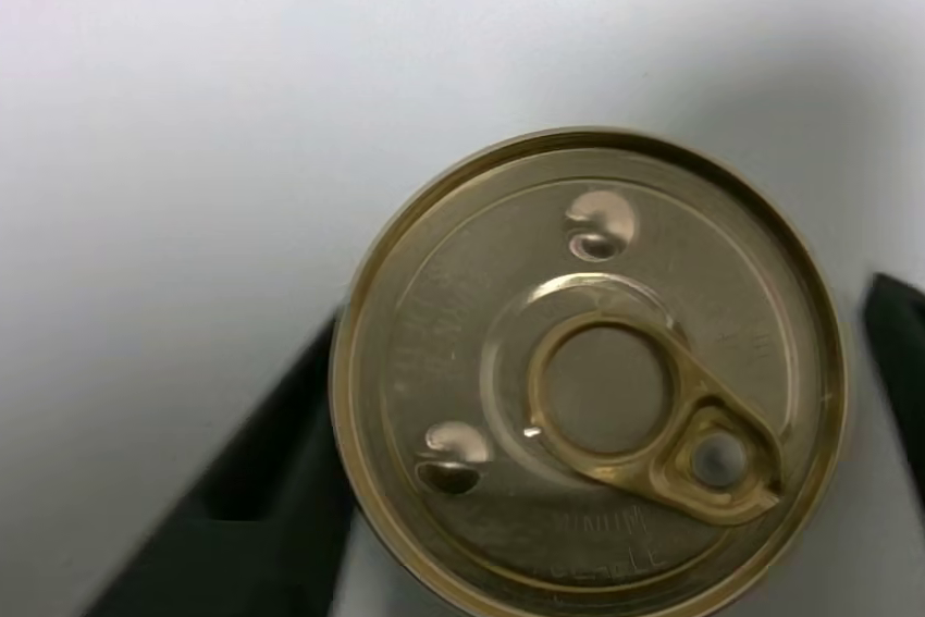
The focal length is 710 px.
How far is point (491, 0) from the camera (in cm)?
13.7
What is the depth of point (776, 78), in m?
0.134
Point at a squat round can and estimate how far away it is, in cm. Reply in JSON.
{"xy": [591, 385], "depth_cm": 9.5}
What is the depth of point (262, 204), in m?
0.135
